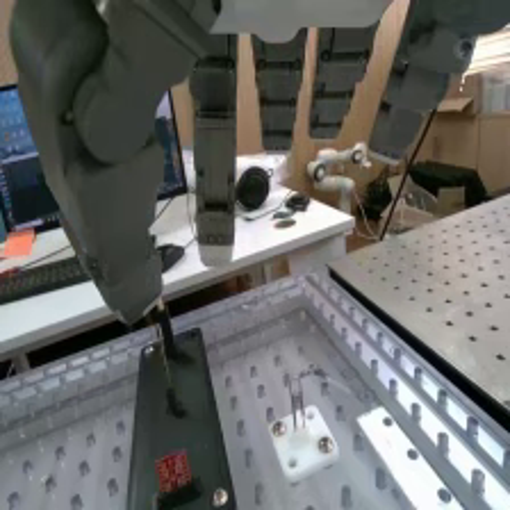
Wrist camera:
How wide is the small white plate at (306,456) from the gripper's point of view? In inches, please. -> 1.5 in
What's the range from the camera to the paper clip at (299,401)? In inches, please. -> 10.1 in
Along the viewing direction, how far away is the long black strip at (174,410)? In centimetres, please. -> 26.4 cm
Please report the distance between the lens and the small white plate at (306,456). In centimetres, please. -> 20.9 cm
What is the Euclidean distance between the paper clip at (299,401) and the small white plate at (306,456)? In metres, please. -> 0.049 m
